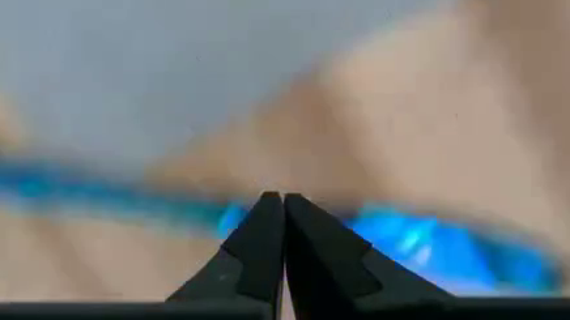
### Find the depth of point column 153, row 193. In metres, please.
About 0.15 m

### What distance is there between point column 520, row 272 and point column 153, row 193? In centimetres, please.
About 13 cm

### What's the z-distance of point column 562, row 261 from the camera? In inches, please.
About 6 in

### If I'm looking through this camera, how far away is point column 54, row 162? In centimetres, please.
About 15 cm

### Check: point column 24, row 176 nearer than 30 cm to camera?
Yes

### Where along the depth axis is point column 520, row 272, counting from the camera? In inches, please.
About 6 in

